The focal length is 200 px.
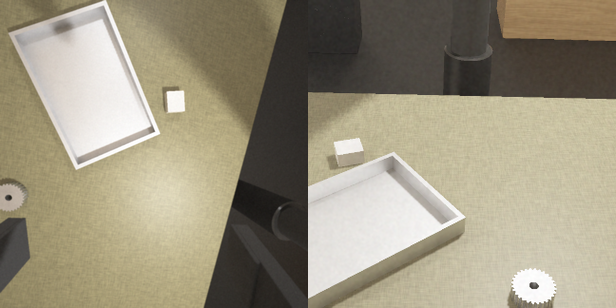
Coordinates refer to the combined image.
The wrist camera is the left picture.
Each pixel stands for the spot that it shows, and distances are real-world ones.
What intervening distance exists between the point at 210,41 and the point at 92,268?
0.50 metres

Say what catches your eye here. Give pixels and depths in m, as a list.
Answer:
- block (174, 101): 0.362 m
- tray (86, 82): 0.351 m
- gear (16, 194): 0.338 m

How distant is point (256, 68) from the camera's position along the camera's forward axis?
15.90 inches

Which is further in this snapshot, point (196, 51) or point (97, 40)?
point (196, 51)

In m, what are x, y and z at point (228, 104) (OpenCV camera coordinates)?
(0.150, -0.100, 0.402)

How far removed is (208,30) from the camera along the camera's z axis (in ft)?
1.25

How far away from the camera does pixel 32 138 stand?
348 millimetres

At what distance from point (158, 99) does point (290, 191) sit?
1178 millimetres

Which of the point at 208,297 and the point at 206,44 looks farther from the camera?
the point at 208,297

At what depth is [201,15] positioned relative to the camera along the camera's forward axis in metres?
0.38

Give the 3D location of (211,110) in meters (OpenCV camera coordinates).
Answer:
(0.114, -0.087, 0.397)

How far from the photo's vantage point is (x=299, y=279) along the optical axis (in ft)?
4.14

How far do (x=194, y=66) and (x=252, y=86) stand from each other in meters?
0.13

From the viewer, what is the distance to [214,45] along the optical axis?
38.4 cm

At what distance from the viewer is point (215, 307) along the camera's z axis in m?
1.18

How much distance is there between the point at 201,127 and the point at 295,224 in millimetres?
261

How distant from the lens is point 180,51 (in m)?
0.38
